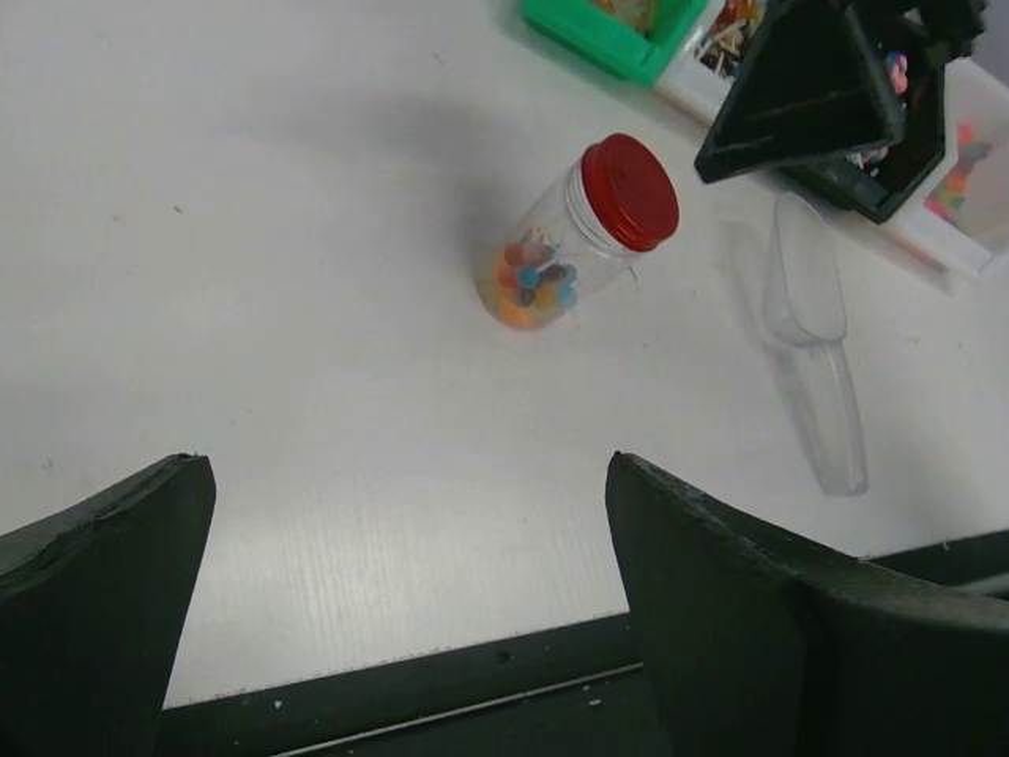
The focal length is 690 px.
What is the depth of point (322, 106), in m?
0.46
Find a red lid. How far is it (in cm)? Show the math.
Position in the image: (628, 188)
Edge pixels: (600, 142), (660, 242)
Size in the image = √((660 − 600)² + (242 − 142)²) = 117 px
Real size ≈ 6.0 cm
Depth = focal length × real size / size in the image = 690 × 6.0 / 117 = 35.4 cm
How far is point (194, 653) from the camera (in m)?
0.34
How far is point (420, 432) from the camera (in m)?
0.41
